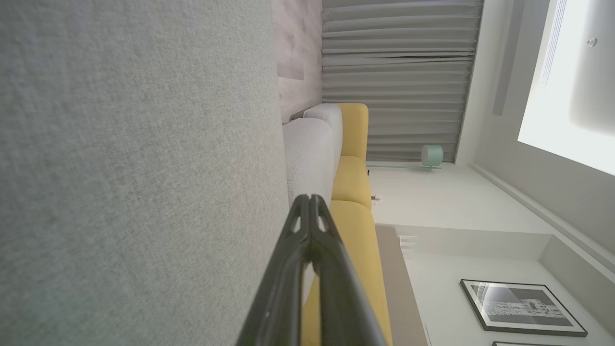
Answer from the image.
Q: Is pixel [169, 71] more remote from the camera than pixel [61, 262]? Format: JSON
A: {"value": true}
Q: Please give distance of pixel [61, 262] from pixel [169, 71]. Report lengths in meters. Format: JSON
A: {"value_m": 0.12}
Q: How far away from the viewer does pixel [363, 18] sit? Report lengths in meters. Format: JSON
A: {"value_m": 3.05}
Q: I want to know how far pixel [363, 240] is from pixel [363, 18]. Report lengths in meters. Format: JSON
A: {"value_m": 3.07}
Q: Estimate, in the real 3D scene, the distance from pixel [299, 49] to pixel [371, 251]. Report lengths in meters. Format: JSON
A: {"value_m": 1.71}
